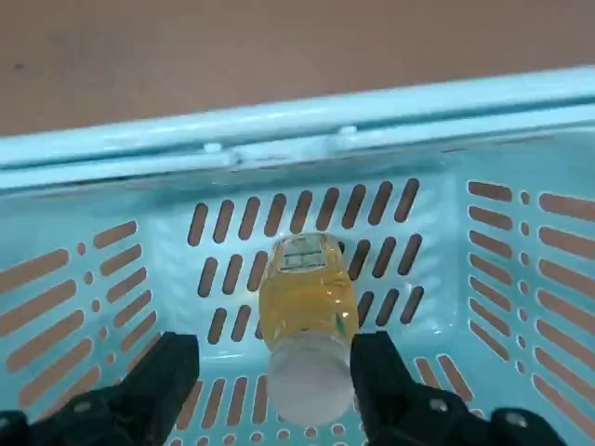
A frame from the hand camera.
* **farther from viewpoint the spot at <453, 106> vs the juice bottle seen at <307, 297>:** the juice bottle seen at <307, 297>
